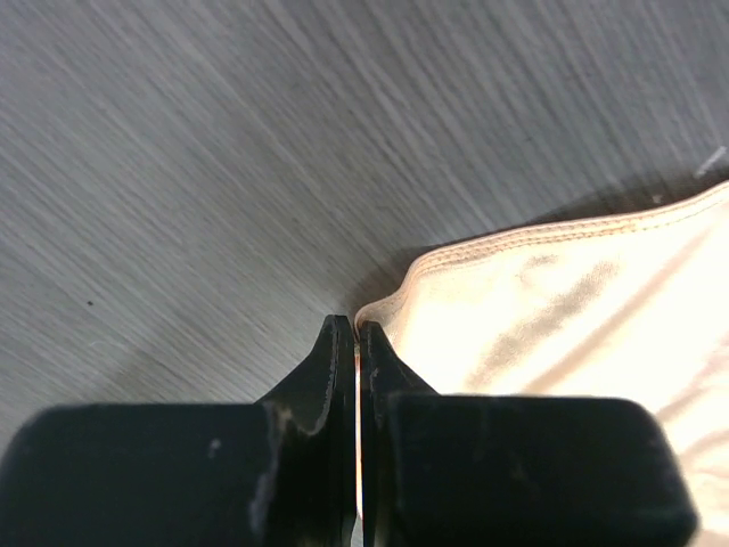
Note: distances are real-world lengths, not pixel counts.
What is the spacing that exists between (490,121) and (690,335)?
0.398 ft

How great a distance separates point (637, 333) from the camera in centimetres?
17.4

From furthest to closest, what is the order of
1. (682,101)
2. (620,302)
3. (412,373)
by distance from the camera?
(620,302)
(682,101)
(412,373)

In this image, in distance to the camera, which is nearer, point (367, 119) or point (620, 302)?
point (367, 119)

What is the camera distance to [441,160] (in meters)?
0.140

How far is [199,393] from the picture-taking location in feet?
0.608

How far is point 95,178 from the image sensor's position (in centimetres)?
14.3

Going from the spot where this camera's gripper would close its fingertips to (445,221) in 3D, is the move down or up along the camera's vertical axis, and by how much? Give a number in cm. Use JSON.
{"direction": "up", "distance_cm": 3.6}

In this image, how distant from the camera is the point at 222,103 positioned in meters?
0.132

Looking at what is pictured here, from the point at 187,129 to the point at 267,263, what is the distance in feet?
0.164

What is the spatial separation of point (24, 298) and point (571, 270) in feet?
0.657

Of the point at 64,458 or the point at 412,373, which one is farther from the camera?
the point at 412,373

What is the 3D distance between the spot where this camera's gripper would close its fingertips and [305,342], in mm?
32

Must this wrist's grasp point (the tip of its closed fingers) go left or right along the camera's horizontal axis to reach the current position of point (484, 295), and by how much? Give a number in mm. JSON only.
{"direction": "right", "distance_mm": 47}

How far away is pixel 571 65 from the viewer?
0.417 feet

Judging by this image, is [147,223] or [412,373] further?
[147,223]

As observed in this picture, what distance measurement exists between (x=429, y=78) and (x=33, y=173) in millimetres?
129

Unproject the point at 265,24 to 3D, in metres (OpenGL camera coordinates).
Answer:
(-0.028, 0.070, -0.123)

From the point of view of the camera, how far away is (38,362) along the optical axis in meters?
0.178

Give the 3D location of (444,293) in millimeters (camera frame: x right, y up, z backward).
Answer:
(29, -6, -164)

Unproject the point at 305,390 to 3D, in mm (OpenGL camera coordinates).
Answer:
(-12, -22, -88)

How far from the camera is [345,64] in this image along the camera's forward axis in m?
0.128

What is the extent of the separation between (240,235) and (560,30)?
11.5 cm

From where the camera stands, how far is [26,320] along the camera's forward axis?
16.9cm

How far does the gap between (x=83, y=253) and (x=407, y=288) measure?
0.375ft

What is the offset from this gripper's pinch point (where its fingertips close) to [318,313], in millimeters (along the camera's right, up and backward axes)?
(-14, 4, -17)

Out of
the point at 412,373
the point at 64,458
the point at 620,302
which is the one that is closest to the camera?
the point at 64,458
